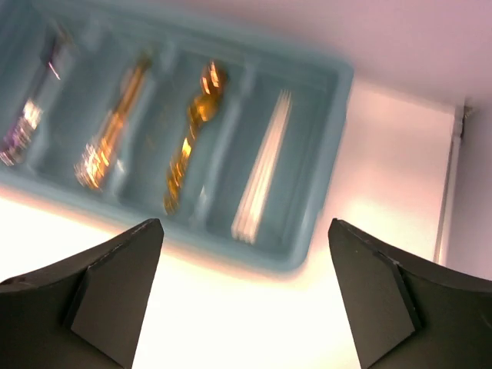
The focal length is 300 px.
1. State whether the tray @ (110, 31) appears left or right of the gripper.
Left.
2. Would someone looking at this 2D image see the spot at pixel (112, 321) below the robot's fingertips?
Yes.
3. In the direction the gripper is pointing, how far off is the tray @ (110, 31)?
38.9 centimeters.
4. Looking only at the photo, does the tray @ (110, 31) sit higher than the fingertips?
Yes.
